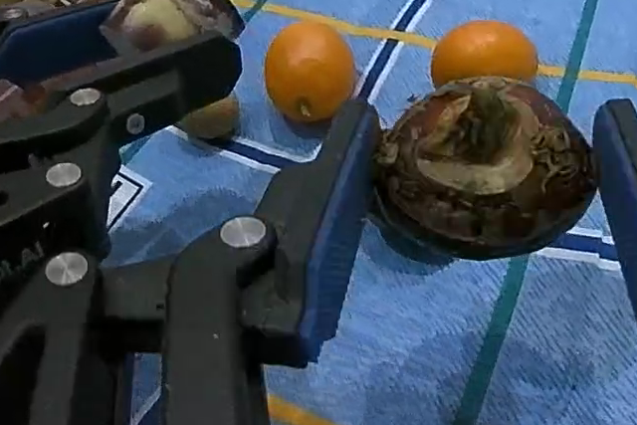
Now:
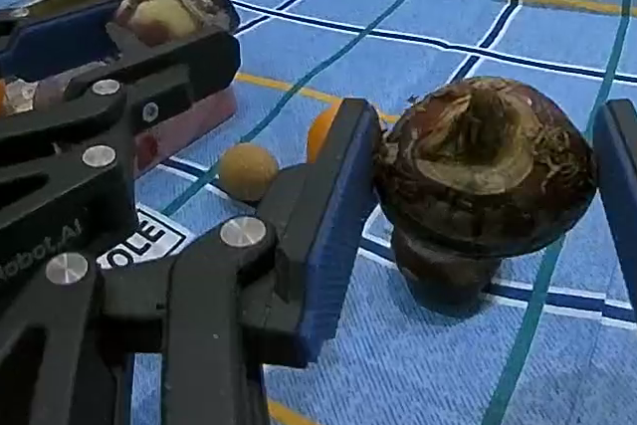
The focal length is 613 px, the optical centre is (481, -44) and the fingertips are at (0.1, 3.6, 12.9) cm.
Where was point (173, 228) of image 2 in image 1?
[134, 180]
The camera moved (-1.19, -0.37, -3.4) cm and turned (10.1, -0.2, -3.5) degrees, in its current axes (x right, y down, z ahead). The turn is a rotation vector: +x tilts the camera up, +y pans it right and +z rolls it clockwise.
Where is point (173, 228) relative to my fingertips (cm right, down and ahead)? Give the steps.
Match in image 1: (134, 180)
Lens distortion: too large to triangulate
Estimated depth ≈ 21.2 cm
Right of the camera ≈ -12.7 cm
Down from the camera ≈ 11.2 cm
Offset = (right, down, depth) - fingertips = (-12.7, 11.2, 21.2) - (0.1, 3.6, 12.9) = (-12.8, 7.6, 8.3) cm
Between the fingers? no
